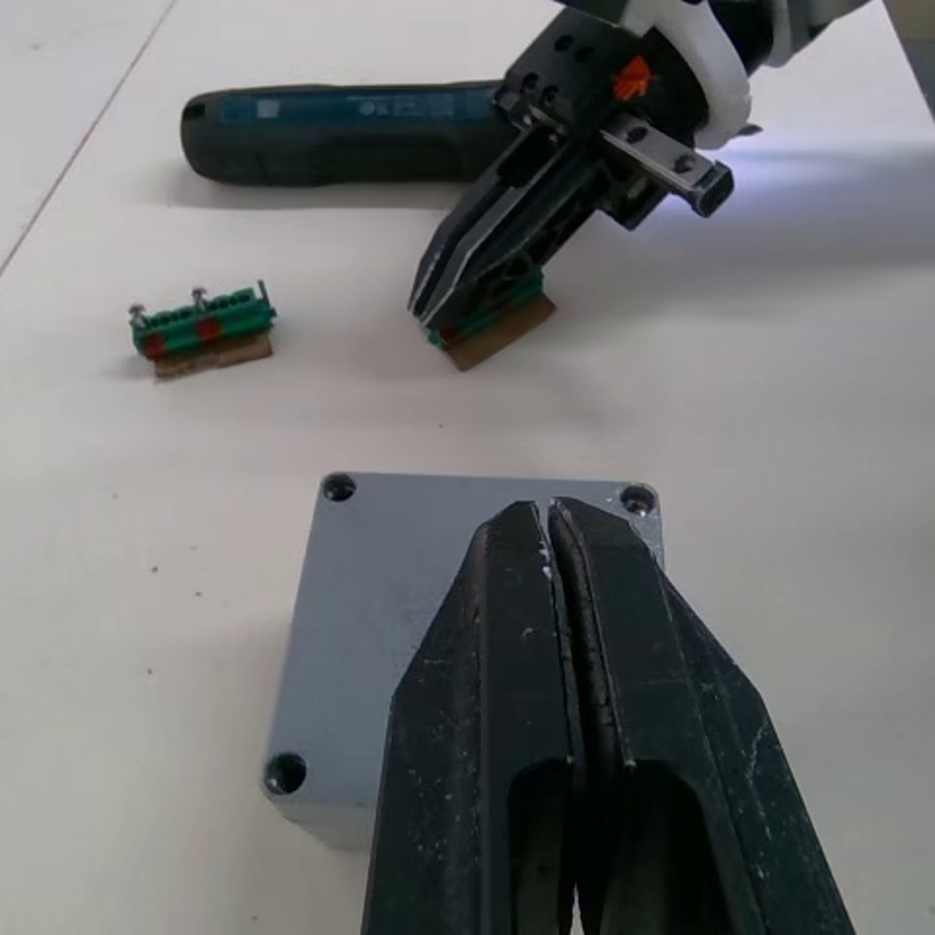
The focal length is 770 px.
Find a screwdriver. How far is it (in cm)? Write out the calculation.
Pixel: (343, 135)
Endpoints: (344, 85), (346, 181)
Size in the image = √((346 − 344)² + (181 − 85)²) = 96 px
True size ≈ 3.7 cm
Depth = focal length × true size ÷ size in the image = 770 × 3.7 ÷ 96 = 29.7 cm
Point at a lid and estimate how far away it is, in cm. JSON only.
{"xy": [382, 604], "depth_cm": 15.4}
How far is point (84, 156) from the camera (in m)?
0.354
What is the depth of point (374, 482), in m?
0.172
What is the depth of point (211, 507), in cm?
23.6
